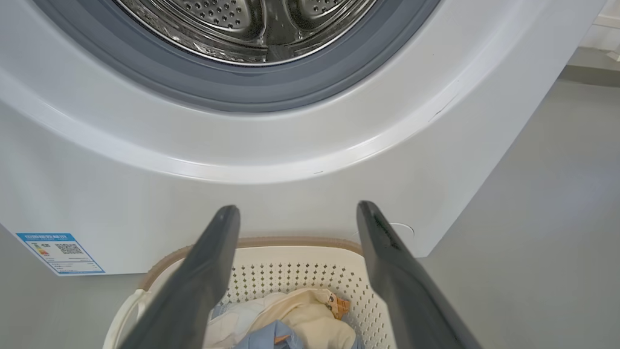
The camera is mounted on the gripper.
Less than 10 inches from the camera: is that where the surface at (581, 236) is? (yes/no)
No
Now find how far the surface at (564, 43) is from the surface at (159, 118). Give it in inches.
Roughly 14.1 inches
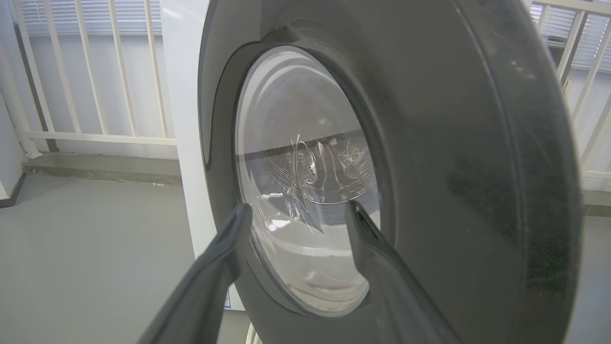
Less than 30 inches from the camera: is that where the surface at (78, 106) is? (yes/no)
No
Now find how far the surface at (145, 57) is from the surface at (78, 106). Give it in inches.
Roughly 19.9 inches
